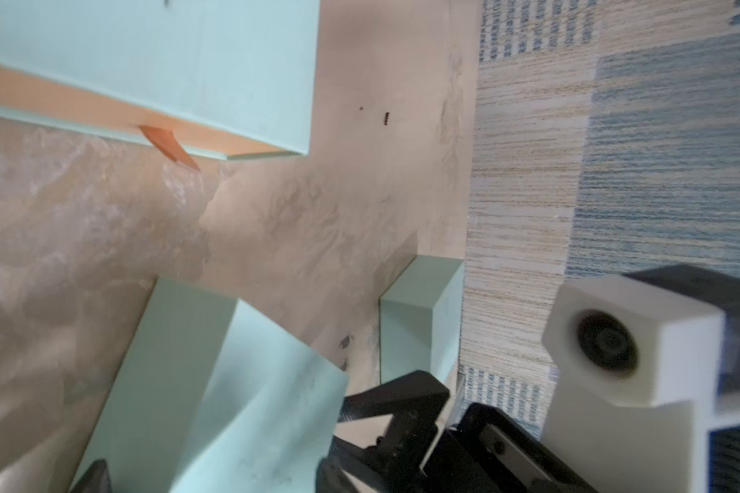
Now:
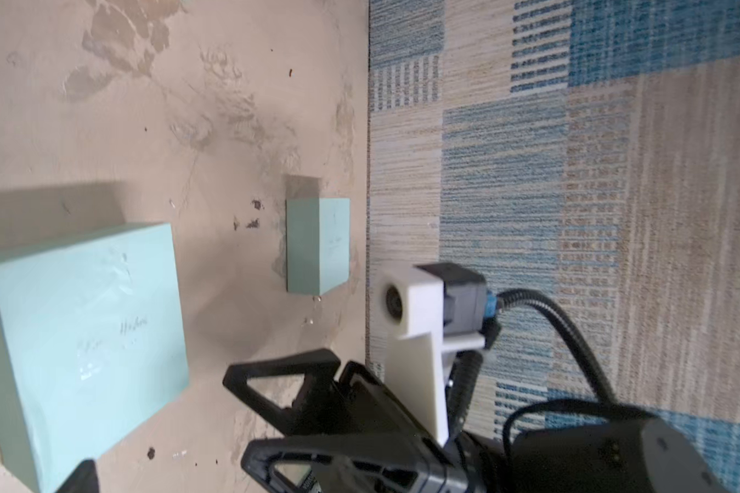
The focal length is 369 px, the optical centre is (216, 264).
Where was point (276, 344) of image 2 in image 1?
hidden
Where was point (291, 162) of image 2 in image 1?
[385, 243]
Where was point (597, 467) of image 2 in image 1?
moved
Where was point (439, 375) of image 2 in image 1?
moved
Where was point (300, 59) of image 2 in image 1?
[398, 84]
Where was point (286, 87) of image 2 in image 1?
[381, 145]
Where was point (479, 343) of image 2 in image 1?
moved
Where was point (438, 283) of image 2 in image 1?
moved
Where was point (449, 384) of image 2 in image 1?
moved
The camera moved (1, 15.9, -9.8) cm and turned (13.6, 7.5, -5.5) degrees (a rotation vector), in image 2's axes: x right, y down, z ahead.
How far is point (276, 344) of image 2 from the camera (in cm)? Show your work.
In image 1: hidden, so can't triangulate
Depth by eye ≈ 36.8 cm
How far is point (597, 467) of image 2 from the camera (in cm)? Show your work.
In image 1: it moved, so can't triangulate
Depth by eye ≈ 17.2 cm
